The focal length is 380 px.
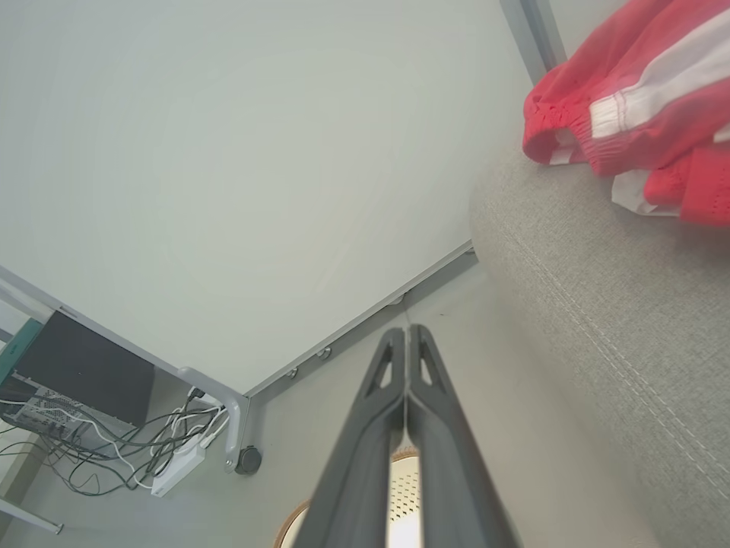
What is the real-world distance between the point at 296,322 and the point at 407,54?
580 millimetres

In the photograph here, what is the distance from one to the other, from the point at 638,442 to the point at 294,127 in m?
0.641

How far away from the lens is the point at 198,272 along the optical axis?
783mm

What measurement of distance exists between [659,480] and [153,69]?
2.473 feet

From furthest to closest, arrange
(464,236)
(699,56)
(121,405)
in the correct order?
1. (121,405)
2. (464,236)
3. (699,56)

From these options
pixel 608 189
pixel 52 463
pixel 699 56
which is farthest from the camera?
pixel 52 463

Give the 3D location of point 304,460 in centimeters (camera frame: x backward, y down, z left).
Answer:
(-80.1, 40.9, 13.3)

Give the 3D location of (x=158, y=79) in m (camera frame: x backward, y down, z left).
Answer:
(-0.605, -0.289, 0.307)

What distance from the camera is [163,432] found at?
1335 millimetres

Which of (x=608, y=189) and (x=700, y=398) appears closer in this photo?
(x=700, y=398)

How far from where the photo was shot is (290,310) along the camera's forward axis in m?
0.863

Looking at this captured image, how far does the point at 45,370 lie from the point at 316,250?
1.234 metres

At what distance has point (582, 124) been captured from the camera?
228mm

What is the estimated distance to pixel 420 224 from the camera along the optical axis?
0.783 m

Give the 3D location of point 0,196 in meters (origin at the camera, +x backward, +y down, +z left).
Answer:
(-0.665, -0.127, 0.603)

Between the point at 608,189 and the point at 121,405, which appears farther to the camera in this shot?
the point at 121,405

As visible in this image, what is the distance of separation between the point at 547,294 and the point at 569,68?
0.176 meters

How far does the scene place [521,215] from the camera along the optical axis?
331mm

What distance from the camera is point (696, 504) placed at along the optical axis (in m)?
0.150

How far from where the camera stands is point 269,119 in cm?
65.0

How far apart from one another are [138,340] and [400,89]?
751 mm

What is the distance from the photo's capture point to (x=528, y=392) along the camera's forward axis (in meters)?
0.574

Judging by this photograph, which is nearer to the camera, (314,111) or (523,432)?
(523,432)
